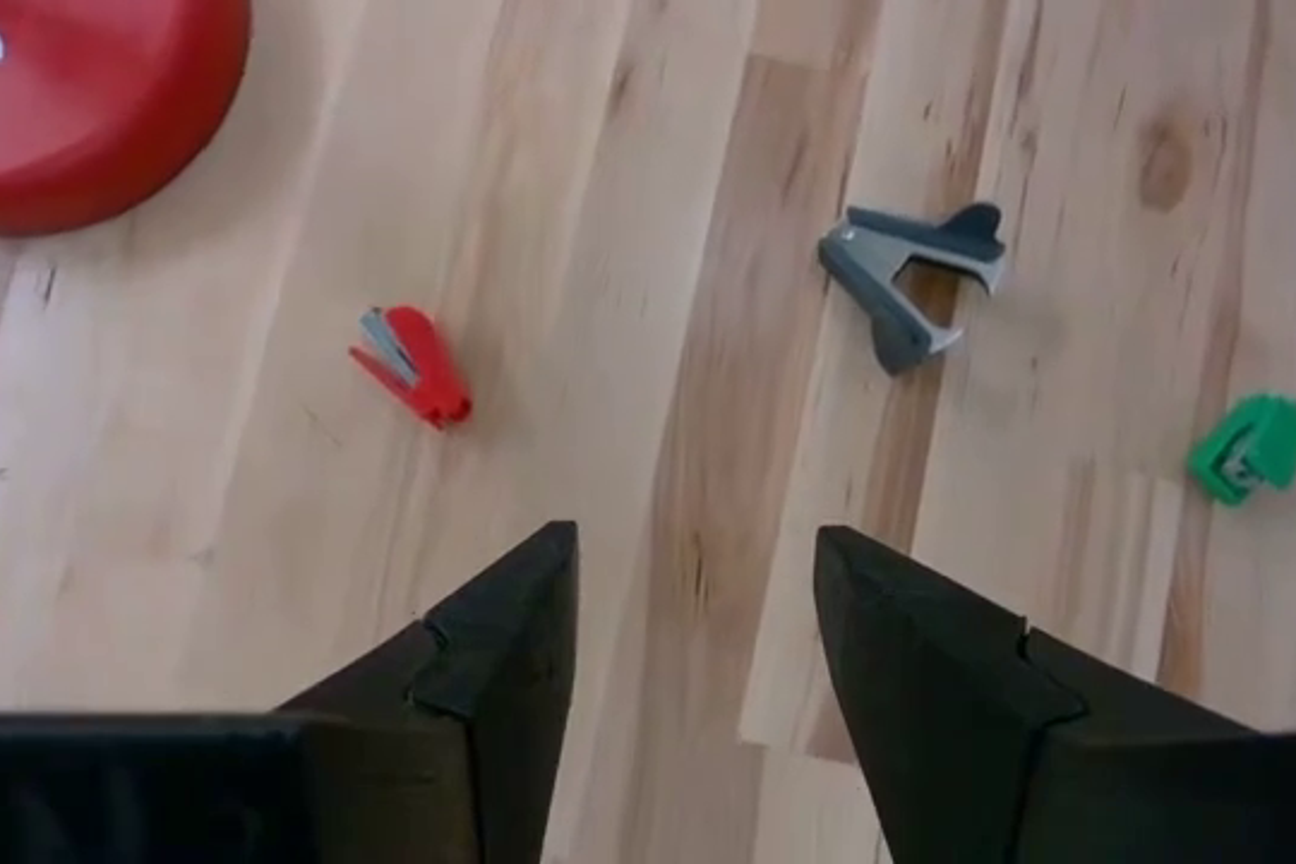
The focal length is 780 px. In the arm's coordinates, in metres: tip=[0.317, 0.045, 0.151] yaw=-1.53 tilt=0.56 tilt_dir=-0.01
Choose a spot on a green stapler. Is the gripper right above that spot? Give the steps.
Green stapler: at (1254, 450)
Spot straight below the gripper: (652, 594)
Error right in the image ≈ 0.189 m
Error up in the image ≈ 0.042 m
Image right, in the arm's axes = (cos(yaw), sin(yaw)) = (cos(-1.53), sin(-1.53)) = (0.041, -0.999)
Image up, in the arm's axes = (-sin(yaw), cos(yaw)) = (0.999, 0.041)
Move = error right × image right + error up × image up = 0.189 × (0.041, -0.999) + 0.042 × (0.999, 0.041) = (0.050, -0.187) m
Target = tip + move = (0.317, 0.045) + (0.050, -0.187) = (0.367, -0.142) m
Length of the move = √(0.050² + (-0.187)²) = 0.194 m
Lined up (within 0.02 m)? 0.194 ≥ 0.02, so no
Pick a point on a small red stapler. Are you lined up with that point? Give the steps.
Small red stapler: at (416, 368)
Spot straight below the gripper: (652, 594)
Error right in the image ≈ -0.074 m
Error up in the image ≈ 0.069 m
Image right, in the arm's axes = (cos(yaw), sin(yaw)) = (cos(-1.53), sin(-1.53)) = (0.041, -0.999)
Image up, in the arm's axes = (-sin(yaw), cos(yaw)) = (0.999, 0.041)
Move = error right × image right + error up × image up = -0.074 × (0.041, -0.999) + 0.069 × (0.999, 0.041) = (0.066, 0.077) m
Target = tip + move = (0.317, 0.045) + (0.066, 0.077) = (0.383, 0.122) m
Length of the move = √(0.066² + 0.077²) = 0.101 m
Lined up (within 0.02 m)? 0.101 ≥ 0.02, so no
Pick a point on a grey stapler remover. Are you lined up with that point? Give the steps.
Grey stapler remover: at (913, 255)
Spot straight below the gripper: (652, 594)
Error right in the image ≈ 0.084 m
Error up in the image ≈ 0.106 m
Image right, in the arm's axes = (cos(yaw), sin(yaw)) = (cos(-1.53), sin(-1.53)) = (0.041, -0.999)
Image up, in the arm's axes = (-sin(yaw), cos(yaw)) = (0.999, 0.041)
Move = error right × image right + error up × image up = 0.084 × (0.041, -0.999) + 0.106 × (0.999, 0.041) = (0.109, -0.080) m
Target = tip + move = (0.317, 0.045) + (0.109, -0.080) = (0.426, -0.035) m
Length of the move = √(0.109² + (-0.080)²) = 0.135 m
Lined up (within 0.02 m)? 0.135 ≥ 0.02, so no
